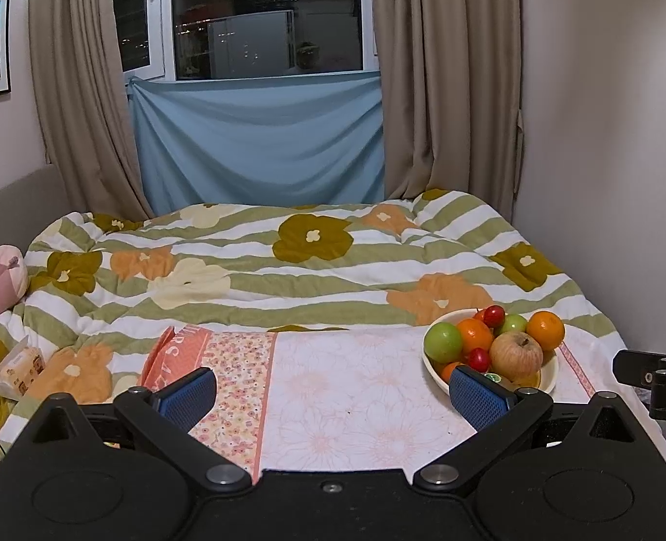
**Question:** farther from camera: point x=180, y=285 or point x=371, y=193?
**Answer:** Point x=371, y=193.

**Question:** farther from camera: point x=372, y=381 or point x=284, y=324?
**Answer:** Point x=284, y=324.

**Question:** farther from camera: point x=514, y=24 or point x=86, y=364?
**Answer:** Point x=514, y=24.

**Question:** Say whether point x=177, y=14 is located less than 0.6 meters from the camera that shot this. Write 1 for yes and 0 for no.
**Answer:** 0

